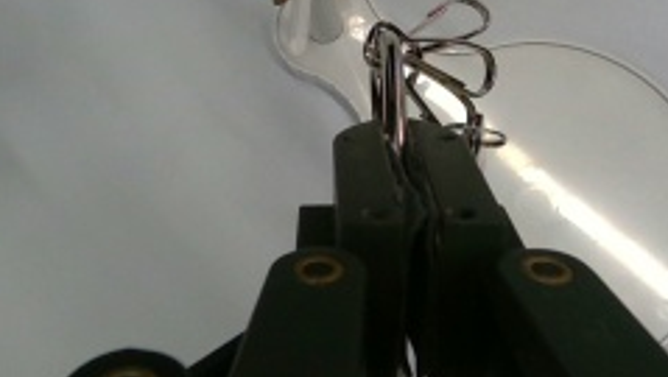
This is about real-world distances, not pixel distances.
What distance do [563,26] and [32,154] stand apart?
0.31 meters

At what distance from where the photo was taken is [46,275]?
34.8cm

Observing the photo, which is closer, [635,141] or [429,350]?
[429,350]

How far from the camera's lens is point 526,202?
0.30 metres

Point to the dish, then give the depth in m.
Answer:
[647,222], 0.291 m

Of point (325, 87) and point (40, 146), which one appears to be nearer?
point (325, 87)

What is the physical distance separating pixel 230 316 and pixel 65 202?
0.12m

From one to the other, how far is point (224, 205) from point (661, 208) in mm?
222

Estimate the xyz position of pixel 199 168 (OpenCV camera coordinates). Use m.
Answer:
(-0.075, -0.012, 0.341)

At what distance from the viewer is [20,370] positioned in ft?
1.13

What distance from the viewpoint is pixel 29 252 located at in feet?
1.15

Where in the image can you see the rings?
(431, 62)

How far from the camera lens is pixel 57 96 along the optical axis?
1.179ft

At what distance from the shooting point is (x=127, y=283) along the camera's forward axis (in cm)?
34.0

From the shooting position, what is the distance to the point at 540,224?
29.8 cm

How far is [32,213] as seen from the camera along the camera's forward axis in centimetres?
35.4

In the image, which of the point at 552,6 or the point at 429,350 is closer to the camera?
the point at 429,350

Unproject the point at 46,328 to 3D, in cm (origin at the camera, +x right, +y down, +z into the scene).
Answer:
(-15.9, 7.7, 34.5)

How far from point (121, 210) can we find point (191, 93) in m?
0.08
